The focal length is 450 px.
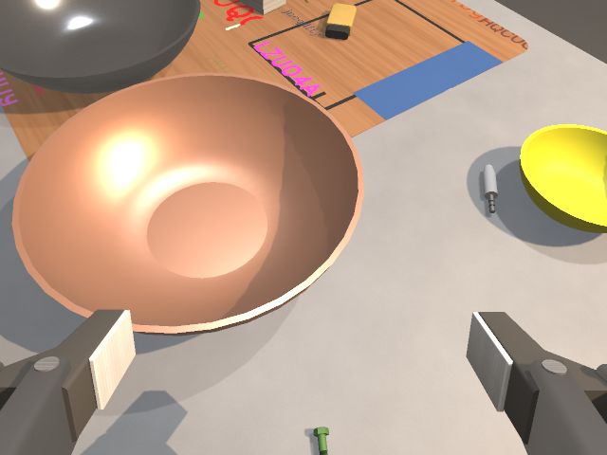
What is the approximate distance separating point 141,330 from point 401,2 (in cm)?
41.0

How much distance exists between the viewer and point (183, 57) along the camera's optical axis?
38.9 centimetres

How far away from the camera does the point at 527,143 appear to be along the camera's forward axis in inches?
11.49

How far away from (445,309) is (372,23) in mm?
296

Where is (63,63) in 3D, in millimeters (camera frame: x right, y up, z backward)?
(-197, 134, -373)

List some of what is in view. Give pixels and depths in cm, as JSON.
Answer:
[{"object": "bolt", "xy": [321, 439], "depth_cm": 20.6}, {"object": "bowl", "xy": [189, 202], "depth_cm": 28.8}, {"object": "plug", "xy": [489, 186], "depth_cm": 29.7}]

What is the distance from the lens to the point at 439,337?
9.51 inches

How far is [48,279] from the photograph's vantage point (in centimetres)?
20.6

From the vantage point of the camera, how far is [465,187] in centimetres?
30.6

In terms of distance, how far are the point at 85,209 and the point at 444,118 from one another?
0.259 metres

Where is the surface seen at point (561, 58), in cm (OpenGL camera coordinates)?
(22.7, 14.9, -40.0)

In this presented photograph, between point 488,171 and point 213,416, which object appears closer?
point 213,416

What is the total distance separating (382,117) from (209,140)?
0.438 ft

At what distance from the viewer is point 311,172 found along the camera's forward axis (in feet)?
0.928

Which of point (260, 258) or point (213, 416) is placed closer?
point (213, 416)

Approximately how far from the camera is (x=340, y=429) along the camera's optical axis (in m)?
0.213

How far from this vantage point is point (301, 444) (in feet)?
0.687

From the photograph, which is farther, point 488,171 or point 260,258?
point 488,171
